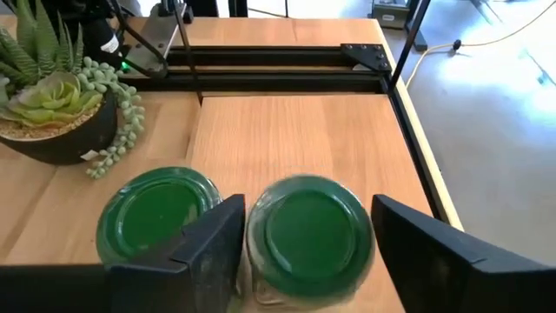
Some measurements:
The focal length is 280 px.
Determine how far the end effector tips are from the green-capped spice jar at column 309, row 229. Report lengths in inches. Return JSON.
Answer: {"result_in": 0.6}
